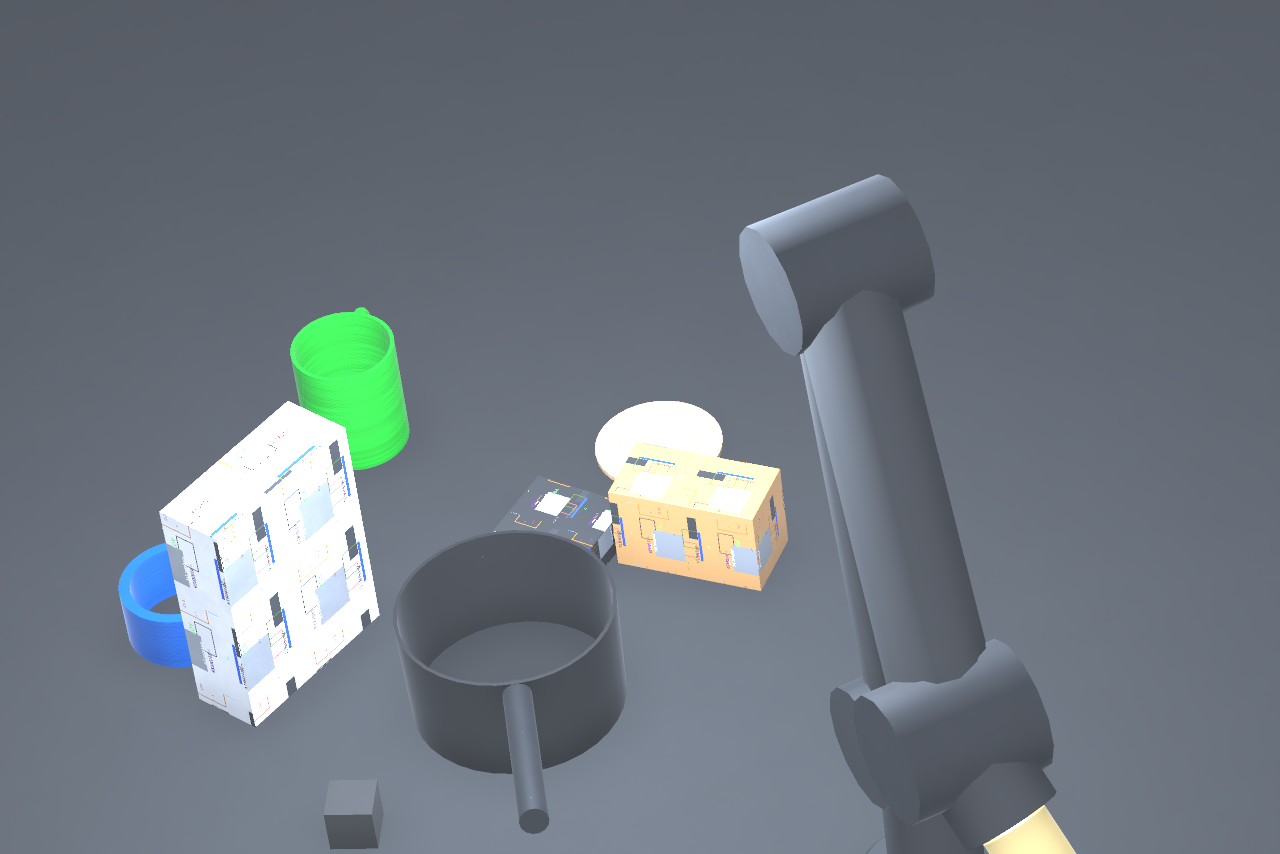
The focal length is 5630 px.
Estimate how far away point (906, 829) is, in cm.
398.9
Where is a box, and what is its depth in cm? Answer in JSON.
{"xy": [698, 516], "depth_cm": 432.8}
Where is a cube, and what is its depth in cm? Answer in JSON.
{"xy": [353, 814], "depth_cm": 416.9}
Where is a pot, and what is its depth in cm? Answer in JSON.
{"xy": [512, 656], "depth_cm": 432.5}
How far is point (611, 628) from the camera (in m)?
4.213
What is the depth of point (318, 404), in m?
4.474
